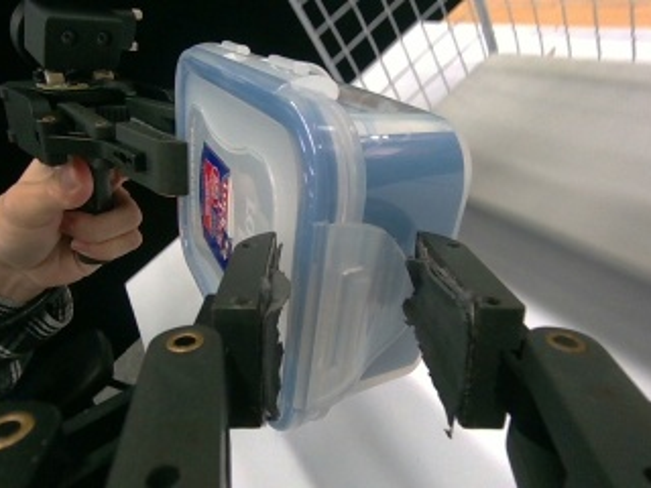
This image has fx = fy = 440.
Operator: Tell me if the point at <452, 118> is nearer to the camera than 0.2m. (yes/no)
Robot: No
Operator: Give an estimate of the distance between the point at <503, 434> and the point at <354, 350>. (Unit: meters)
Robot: About 0.161m
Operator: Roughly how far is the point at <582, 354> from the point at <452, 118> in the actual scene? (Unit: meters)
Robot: About 0.355m
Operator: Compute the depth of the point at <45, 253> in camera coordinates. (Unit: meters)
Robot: About 0.248m
